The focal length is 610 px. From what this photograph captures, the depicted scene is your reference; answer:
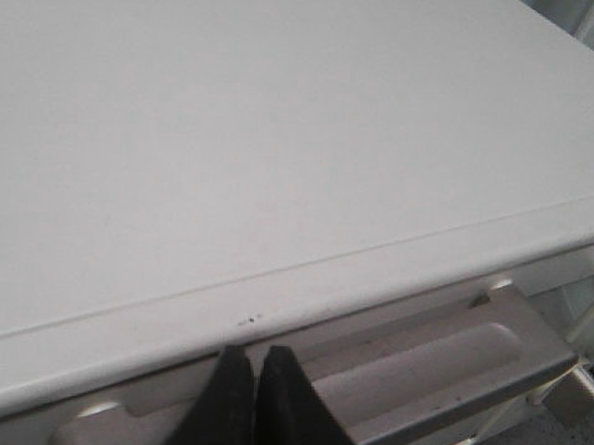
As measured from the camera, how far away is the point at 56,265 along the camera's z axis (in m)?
0.130

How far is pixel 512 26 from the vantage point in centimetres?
30.1

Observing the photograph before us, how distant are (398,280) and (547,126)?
11.5cm

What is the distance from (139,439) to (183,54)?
13.3cm

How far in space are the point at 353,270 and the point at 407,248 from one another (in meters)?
0.020

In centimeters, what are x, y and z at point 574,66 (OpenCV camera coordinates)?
(12.2, -6.9, 28.2)

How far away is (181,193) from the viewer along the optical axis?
0.517 feet

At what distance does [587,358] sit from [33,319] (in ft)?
0.855

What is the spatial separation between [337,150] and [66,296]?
9.6 centimetres

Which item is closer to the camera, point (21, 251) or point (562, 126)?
point (21, 251)

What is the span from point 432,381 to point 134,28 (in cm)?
15.1

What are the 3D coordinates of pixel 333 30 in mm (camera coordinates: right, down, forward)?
(15, -78, 252)

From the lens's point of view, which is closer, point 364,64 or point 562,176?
point 562,176

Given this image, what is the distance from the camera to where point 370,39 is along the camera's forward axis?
25.5 cm

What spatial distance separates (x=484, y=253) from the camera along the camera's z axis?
17.1cm

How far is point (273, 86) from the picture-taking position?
8.21 inches

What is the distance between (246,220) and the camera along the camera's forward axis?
15.6 centimetres

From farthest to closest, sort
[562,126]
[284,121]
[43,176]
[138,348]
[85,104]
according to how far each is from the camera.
[562,126] → [284,121] → [85,104] → [43,176] → [138,348]

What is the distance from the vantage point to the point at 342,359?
0.500 feet

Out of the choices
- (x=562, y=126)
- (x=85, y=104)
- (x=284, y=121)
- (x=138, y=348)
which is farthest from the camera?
(x=562, y=126)

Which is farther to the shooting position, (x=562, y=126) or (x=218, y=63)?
(x=562, y=126)

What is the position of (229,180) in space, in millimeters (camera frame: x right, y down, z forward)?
(-18, -11, 166)

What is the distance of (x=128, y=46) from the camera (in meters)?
0.203
